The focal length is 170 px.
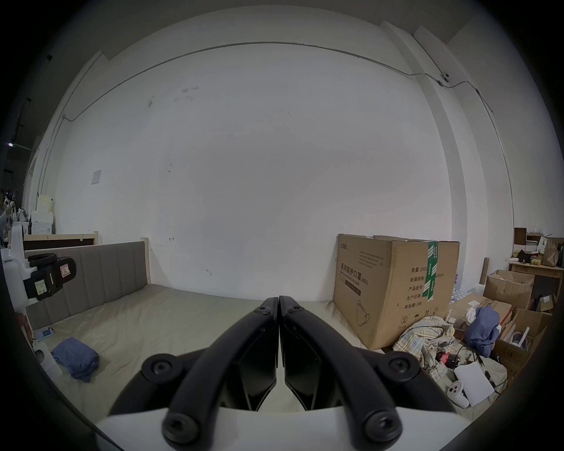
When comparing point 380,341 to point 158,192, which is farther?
point 158,192

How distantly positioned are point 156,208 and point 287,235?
108.8 cm

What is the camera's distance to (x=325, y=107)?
1.151 metres

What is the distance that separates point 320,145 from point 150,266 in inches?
67.32

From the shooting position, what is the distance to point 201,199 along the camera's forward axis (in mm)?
1132

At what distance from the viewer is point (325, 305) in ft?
3.437

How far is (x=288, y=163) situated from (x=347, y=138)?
0.539 metres

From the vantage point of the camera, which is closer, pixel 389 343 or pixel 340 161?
pixel 389 343

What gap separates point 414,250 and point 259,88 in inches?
64.26

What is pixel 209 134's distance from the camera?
1.137m

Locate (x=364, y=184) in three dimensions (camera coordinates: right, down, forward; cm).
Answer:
(62.3, -31.8, 114.6)

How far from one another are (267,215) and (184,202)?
2.138ft

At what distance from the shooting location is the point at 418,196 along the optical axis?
3.757 feet

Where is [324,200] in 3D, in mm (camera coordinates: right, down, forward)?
(302, -178, 1149)

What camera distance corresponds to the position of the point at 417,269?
0.536 metres

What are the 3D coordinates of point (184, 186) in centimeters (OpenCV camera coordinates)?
(-75.1, -31.0, 113.0)

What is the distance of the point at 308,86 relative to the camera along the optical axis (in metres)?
1.154

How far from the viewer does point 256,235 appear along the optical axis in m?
1.140

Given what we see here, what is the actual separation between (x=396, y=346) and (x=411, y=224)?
1.057m

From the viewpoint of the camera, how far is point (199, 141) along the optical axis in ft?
3.722

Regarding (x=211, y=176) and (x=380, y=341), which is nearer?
(x=380, y=341)
